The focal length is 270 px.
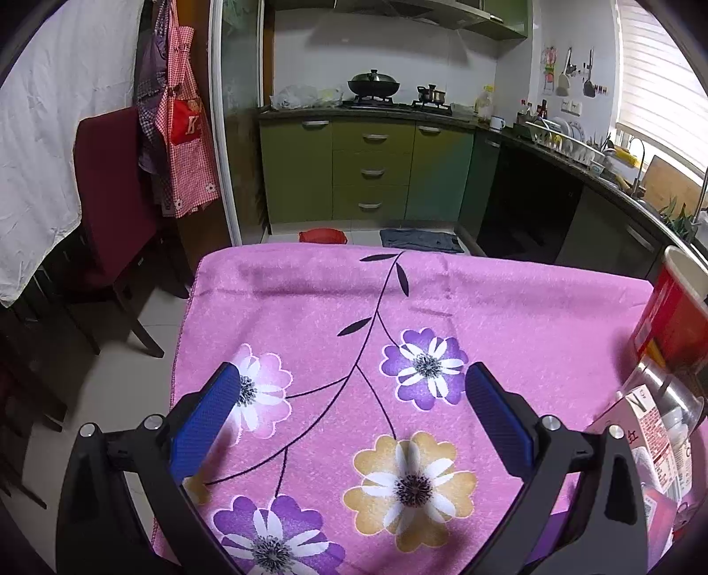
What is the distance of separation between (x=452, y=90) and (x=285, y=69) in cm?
123.2

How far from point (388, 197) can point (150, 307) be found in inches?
59.68

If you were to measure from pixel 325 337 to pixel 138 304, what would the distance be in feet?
4.938

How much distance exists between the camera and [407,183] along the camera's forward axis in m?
1.543

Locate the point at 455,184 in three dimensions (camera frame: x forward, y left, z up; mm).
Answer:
(1560, -662, 677)

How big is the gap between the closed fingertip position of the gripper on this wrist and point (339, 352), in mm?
57

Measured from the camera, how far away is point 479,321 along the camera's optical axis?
20.6 cm

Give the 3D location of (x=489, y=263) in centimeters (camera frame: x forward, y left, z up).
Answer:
(23.5, -13.0, 2.5)

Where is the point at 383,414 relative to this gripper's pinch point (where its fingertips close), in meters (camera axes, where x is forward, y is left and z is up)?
(0.022, -0.020, -0.040)

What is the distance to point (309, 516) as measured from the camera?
10.3 cm

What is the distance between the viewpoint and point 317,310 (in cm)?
21.2

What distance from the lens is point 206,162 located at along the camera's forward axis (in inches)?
32.17

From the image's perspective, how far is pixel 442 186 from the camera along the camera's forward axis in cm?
156.6

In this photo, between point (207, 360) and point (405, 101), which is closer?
point (207, 360)

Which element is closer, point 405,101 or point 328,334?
point 328,334

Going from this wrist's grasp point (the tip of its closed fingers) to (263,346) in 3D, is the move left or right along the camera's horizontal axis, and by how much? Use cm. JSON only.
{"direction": "left", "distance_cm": 6.3}

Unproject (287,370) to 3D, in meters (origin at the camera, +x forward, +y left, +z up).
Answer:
(0.173, 0.043, -0.054)

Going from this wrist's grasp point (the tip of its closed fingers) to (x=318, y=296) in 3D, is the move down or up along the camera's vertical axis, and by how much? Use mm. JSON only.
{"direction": "up", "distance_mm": 30}

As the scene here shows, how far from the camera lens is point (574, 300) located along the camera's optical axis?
0.216m

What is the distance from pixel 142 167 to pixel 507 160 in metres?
1.632

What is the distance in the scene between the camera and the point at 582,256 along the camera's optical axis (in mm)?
748

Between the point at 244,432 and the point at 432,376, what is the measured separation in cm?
12.6

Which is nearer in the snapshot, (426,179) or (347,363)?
(347,363)

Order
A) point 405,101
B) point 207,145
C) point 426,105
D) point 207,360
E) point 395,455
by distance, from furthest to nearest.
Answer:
point 405,101 > point 426,105 > point 207,145 > point 207,360 > point 395,455

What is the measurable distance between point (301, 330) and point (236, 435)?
0.296 feet

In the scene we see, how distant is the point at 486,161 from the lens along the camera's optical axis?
129.9 centimetres

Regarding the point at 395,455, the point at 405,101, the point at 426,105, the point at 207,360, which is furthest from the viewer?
the point at 405,101
